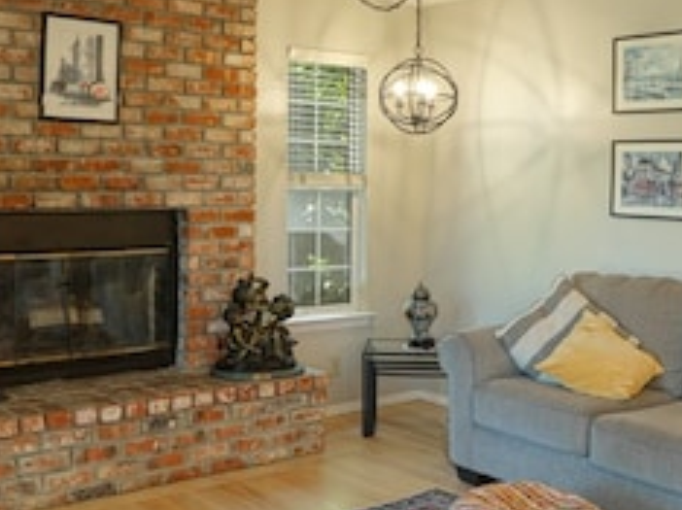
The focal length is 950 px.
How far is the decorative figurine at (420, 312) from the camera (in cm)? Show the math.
Edges: (421, 282), (421, 349)
Real size ≈ 37.8 cm
Apparent size = 349 − 282 = 67 px
Depth = focal length × real size ÷ apparent size = 950 × 37.8 ÷ 67 = 536.0 cm
